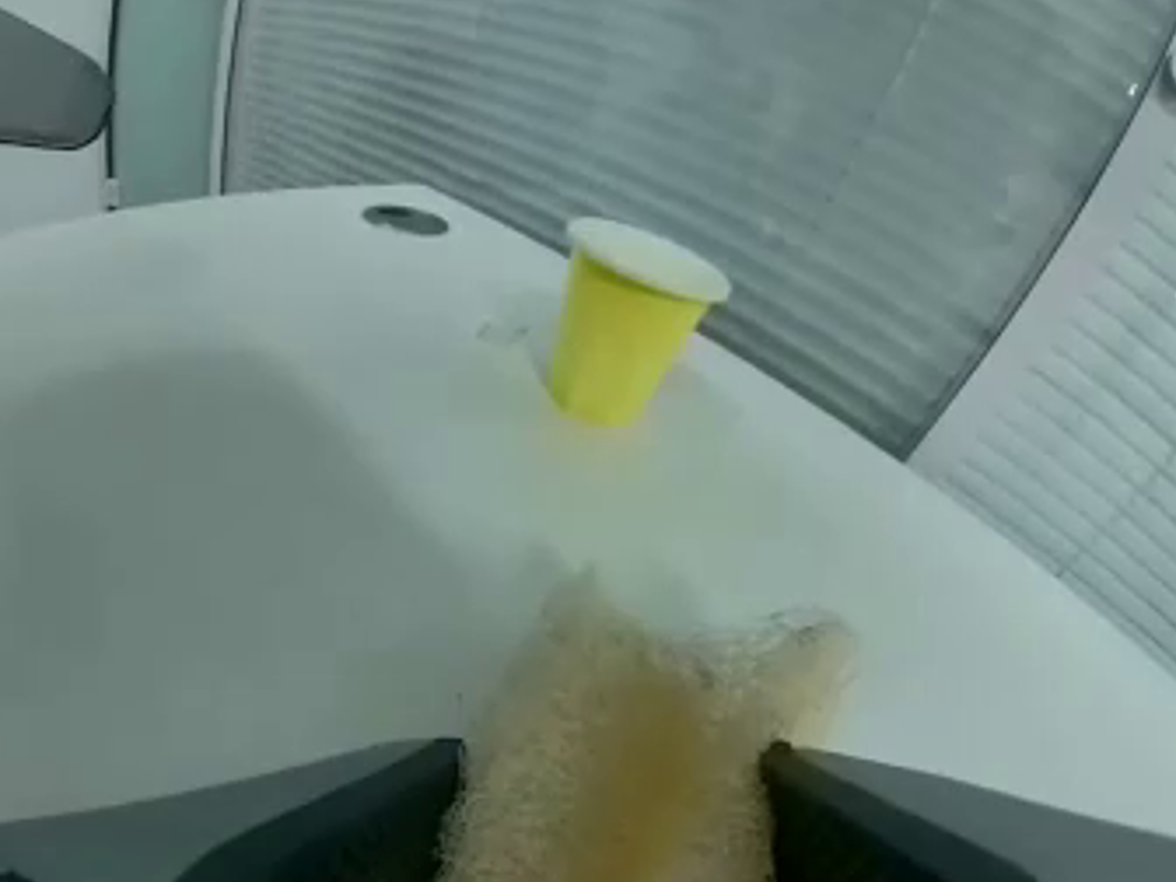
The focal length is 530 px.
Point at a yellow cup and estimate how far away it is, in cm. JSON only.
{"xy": [642, 292], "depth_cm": 19.5}
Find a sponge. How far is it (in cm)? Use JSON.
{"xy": [603, 859], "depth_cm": 8.0}
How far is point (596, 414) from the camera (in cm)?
23.9
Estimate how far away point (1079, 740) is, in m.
0.188
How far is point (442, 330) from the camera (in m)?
0.262
